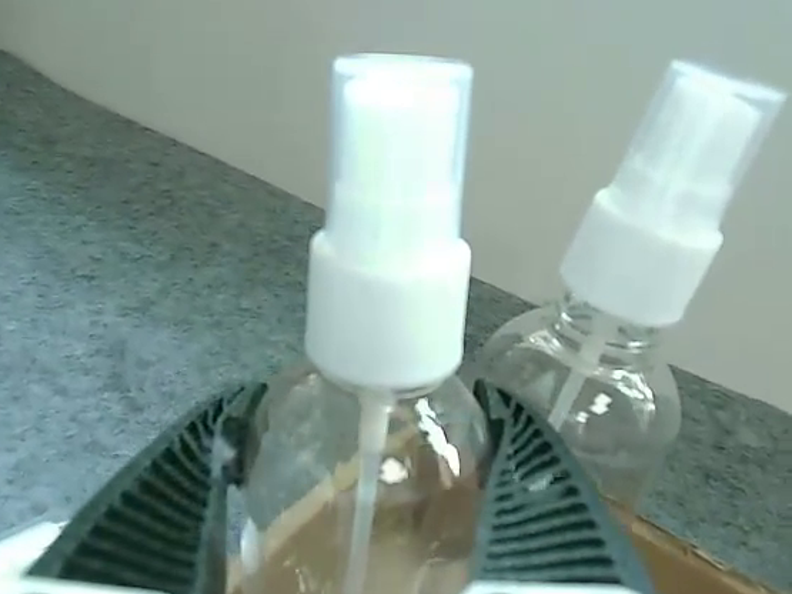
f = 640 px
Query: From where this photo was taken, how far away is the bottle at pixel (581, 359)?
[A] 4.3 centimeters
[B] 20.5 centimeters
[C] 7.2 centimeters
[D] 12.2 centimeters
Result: [D] 12.2 centimeters
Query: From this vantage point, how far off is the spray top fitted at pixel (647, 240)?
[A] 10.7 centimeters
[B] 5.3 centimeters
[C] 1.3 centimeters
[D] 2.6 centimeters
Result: [A] 10.7 centimeters
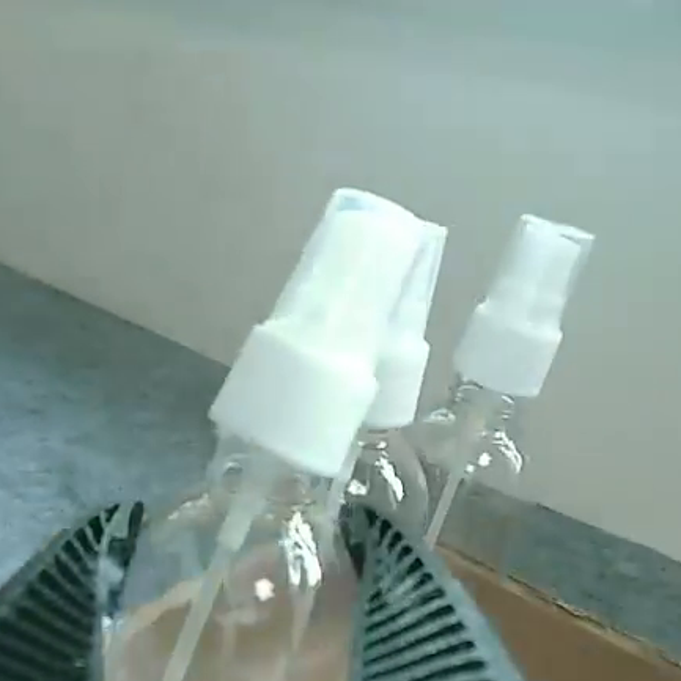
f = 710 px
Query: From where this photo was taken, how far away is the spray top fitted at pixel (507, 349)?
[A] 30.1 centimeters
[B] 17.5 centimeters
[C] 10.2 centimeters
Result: [B] 17.5 centimeters
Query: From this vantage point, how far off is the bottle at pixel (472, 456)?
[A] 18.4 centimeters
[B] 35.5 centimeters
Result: [A] 18.4 centimeters
